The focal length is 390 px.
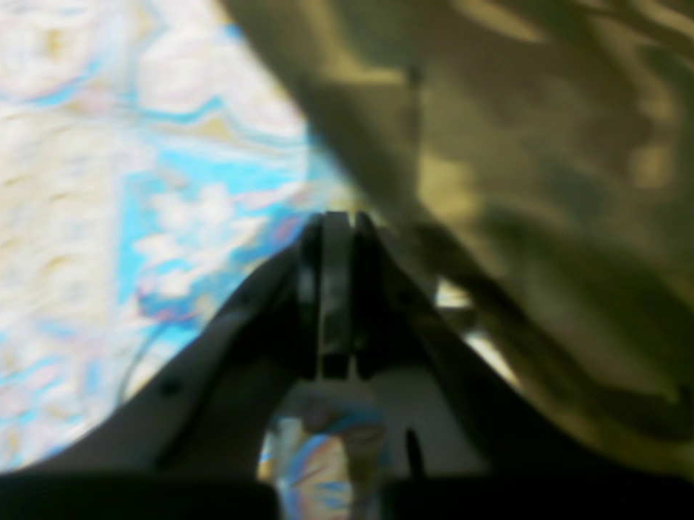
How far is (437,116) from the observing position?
0.140 m

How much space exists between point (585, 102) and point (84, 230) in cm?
20.6

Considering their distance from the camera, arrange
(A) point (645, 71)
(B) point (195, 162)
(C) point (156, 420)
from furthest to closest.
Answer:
(B) point (195, 162)
(A) point (645, 71)
(C) point (156, 420)

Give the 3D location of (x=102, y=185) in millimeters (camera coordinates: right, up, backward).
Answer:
(-107, 32, -169)

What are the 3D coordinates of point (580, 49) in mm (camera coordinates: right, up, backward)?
(76, 69, -130)

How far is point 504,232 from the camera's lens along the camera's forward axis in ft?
0.465

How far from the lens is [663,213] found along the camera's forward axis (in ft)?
0.438

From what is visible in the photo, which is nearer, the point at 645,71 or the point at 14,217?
the point at 645,71

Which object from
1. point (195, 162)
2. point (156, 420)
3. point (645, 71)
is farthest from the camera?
point (195, 162)

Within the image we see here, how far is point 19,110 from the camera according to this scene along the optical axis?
0.169 metres

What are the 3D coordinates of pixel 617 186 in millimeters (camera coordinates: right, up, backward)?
(92, 25, -135)

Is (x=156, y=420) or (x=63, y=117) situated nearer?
(x=156, y=420)

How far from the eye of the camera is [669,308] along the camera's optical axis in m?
0.137

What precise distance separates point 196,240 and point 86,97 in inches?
3.02

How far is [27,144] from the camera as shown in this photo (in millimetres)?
171

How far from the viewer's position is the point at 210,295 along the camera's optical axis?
169 mm

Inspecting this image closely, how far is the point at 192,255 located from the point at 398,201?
0.090 m

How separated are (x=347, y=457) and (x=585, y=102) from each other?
161mm

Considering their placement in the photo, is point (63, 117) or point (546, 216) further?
point (63, 117)

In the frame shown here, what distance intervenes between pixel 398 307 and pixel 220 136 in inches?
4.51

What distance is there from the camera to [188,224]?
166 mm

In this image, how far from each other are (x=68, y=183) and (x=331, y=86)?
124 millimetres

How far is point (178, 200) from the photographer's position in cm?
16.5
